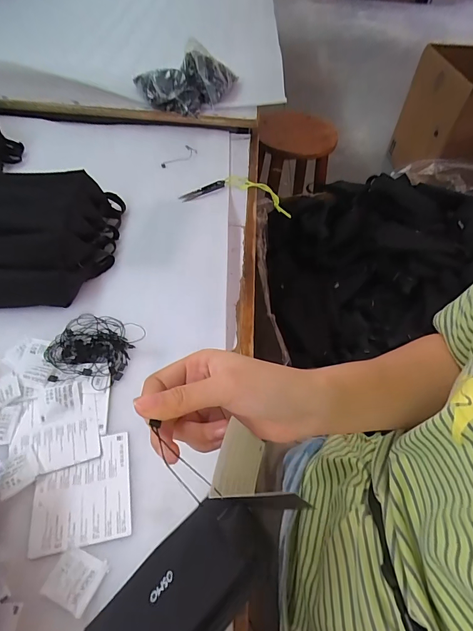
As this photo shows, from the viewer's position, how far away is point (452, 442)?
0.781 ft

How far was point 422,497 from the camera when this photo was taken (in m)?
0.275

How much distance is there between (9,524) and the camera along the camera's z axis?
338 millimetres

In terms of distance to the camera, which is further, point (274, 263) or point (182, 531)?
point (274, 263)

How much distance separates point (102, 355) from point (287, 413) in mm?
286

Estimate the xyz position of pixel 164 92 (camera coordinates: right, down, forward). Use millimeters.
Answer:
(-149, -460, 767)

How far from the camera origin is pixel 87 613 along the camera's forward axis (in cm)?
30.1

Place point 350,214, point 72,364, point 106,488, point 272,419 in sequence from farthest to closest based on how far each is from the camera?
point 350,214 → point 72,364 → point 106,488 → point 272,419

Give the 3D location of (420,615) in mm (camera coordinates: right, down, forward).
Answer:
(116, 190, 235)

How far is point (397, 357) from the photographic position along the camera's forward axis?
0.327 meters

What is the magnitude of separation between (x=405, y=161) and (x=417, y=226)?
1.928 metres

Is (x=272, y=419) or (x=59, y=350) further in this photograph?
(x=59, y=350)

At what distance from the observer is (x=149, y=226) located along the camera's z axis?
0.612 metres

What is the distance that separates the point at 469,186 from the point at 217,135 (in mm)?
714

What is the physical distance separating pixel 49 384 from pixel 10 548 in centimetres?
16.1

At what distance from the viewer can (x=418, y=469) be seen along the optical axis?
28.0 centimetres

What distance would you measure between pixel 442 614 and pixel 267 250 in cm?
76.2

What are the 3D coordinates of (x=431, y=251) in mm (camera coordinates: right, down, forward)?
(461, -152, 877)

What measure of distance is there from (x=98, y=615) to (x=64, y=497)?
0.346 ft

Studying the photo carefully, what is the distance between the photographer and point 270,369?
0.254 meters

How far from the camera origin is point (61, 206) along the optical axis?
1.704 feet

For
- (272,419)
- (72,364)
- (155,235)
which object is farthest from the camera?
(155,235)

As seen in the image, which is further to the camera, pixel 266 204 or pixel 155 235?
pixel 266 204
